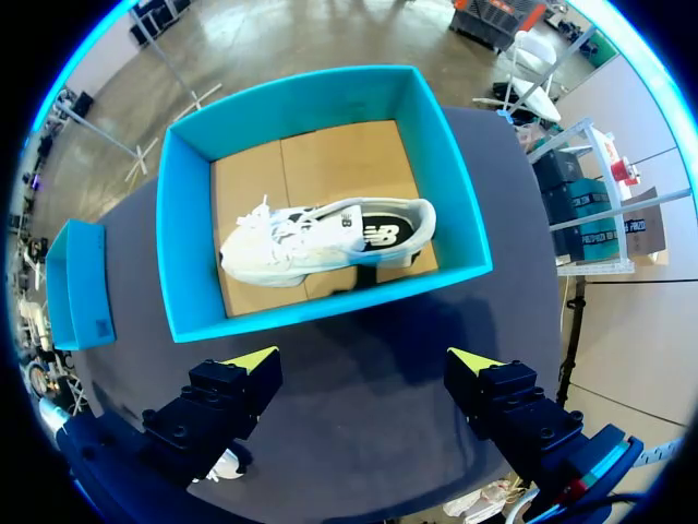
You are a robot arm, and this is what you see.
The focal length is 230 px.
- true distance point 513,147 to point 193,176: 64 centimetres.
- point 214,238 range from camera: 33 centimetres.
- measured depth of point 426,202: 24 centimetres.
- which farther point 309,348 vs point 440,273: Point 309,348.
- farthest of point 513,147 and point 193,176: Point 513,147.
